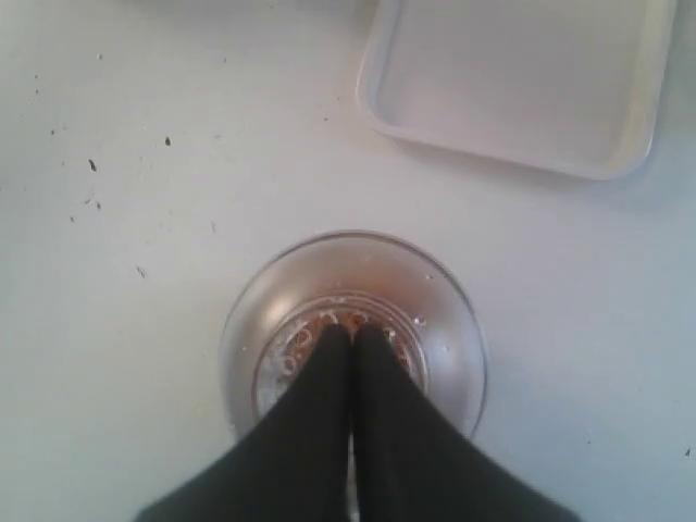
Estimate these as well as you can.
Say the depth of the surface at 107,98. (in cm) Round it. Maybe 36 cm.
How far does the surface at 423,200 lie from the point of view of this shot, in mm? It's roughly 330 mm from the lens.
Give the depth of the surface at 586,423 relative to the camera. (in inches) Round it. It's roughly 12 in from the lens.
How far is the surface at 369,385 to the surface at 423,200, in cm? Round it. About 25 cm, straight-line.
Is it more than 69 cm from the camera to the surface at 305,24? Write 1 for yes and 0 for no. 0
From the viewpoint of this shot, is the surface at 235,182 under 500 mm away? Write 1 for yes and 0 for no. 1
